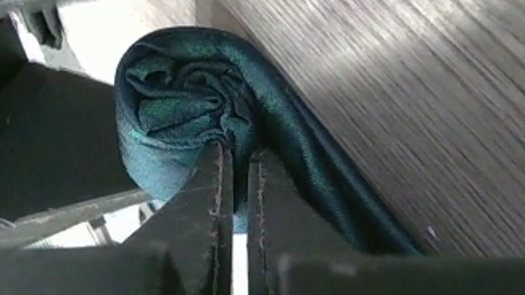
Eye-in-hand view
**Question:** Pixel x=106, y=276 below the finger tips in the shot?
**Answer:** Yes.

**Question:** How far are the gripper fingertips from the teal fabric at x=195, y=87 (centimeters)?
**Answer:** Approximately 2.2 centimeters.

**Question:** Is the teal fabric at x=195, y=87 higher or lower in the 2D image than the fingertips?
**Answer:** Higher.

